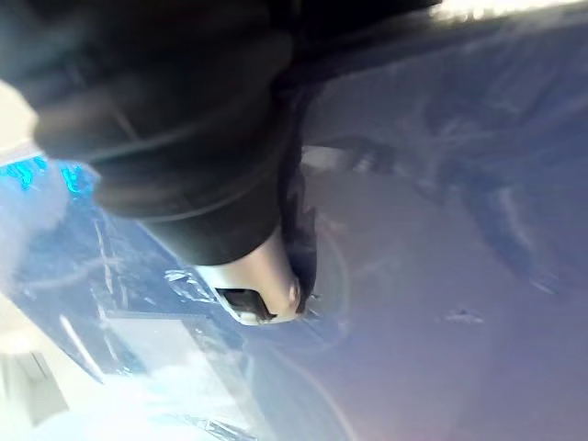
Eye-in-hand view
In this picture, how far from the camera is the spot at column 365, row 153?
About 7 cm.
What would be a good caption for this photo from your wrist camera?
A dark ribbed tool with a silvery tip points toward a shiny blue-violet surface.
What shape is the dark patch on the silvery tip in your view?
Roughly rectangular
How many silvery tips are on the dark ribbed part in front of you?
Just one
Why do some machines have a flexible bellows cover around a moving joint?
It keeps dust and dirt out of the joint while still letting it move.
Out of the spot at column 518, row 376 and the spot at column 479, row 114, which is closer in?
The spot at column 479, row 114, it seems.
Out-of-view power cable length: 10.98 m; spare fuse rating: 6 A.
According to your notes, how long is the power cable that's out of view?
The power cable is 10.98 m long.
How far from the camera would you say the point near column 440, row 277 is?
About 8 cm.
